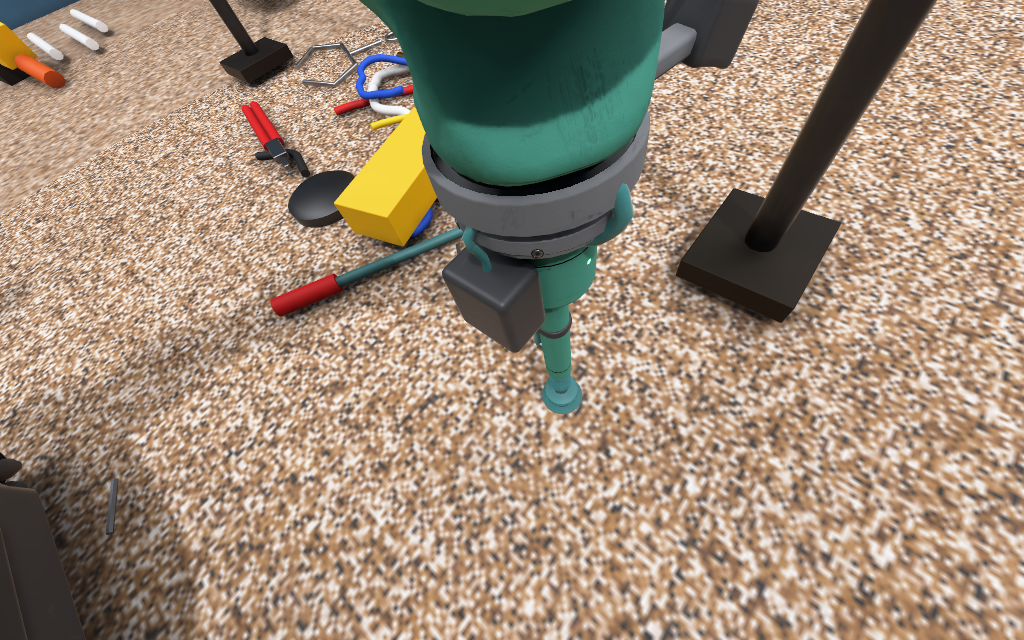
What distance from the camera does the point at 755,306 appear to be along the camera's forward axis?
1.333 feet

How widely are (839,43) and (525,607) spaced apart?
39.53 inches

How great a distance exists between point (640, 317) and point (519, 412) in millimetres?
183

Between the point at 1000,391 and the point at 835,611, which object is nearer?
the point at 835,611

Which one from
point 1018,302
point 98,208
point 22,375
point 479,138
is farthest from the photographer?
point 98,208

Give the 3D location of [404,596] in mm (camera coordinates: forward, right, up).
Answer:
(338, -97, -249)

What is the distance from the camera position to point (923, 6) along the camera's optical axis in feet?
0.75

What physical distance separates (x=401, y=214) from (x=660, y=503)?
1.494 feet

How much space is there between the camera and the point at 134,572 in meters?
0.38

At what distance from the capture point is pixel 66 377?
538mm

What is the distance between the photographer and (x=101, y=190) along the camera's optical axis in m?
0.80

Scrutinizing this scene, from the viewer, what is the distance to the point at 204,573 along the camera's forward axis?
374 mm

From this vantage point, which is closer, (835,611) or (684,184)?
(835,611)

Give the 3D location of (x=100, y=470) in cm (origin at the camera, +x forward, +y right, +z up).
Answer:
(45.2, -49.6, -18.1)

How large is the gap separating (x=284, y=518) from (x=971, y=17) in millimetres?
1298

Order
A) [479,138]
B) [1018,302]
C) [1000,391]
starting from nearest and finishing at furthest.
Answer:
[479,138] → [1000,391] → [1018,302]

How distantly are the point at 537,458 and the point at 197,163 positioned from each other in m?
0.94

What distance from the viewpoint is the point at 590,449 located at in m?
0.38

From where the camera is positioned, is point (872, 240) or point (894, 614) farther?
point (872, 240)

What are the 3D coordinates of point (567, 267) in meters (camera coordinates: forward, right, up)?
(0.141, 0.021, 0.020)

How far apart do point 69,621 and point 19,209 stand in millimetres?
975

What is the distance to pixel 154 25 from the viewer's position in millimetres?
1371

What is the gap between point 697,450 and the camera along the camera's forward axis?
364 millimetres
